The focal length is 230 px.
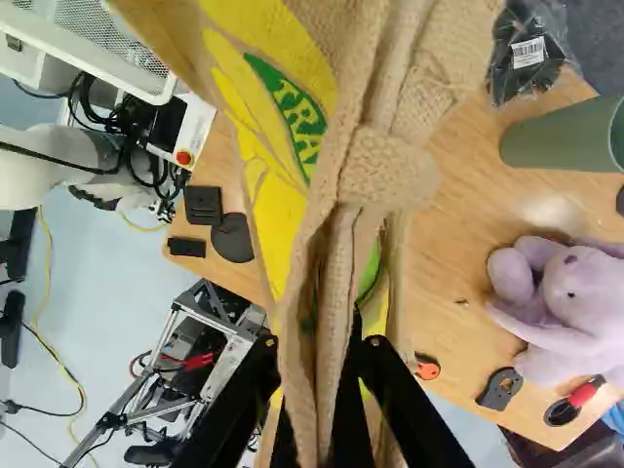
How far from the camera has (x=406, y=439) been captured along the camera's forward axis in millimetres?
93

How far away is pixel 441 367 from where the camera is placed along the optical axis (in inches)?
19.46

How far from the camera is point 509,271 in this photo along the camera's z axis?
39.1 cm

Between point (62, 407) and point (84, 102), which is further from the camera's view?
point (62, 407)

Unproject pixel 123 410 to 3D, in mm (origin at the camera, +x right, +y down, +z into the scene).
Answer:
(-506, 430, 577)

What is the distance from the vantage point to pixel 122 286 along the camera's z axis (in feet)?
3.992

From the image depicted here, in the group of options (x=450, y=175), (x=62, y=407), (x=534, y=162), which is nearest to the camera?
(x=534, y=162)

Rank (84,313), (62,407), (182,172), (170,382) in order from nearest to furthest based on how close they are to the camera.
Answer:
(182,172) → (170,382) → (84,313) → (62,407)

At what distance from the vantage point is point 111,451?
1568 millimetres

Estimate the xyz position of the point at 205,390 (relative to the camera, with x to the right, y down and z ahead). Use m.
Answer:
(-0.342, 0.436, 0.682)

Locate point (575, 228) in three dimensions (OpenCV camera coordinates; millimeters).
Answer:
(456, -26, 407)

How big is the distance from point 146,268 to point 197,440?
4.593ft

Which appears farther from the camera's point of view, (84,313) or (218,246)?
(84,313)

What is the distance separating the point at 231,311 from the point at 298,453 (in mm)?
699

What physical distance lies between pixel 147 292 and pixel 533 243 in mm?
1551

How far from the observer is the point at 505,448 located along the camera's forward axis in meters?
1.553

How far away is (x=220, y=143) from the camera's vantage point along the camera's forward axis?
1.228ft

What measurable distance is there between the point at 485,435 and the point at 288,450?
7.165 feet

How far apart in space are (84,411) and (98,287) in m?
0.999

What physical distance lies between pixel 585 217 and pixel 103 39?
37.11 inches

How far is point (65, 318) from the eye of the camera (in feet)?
4.164

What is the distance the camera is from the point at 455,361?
0.490 m

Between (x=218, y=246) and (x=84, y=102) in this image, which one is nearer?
(x=218, y=246)
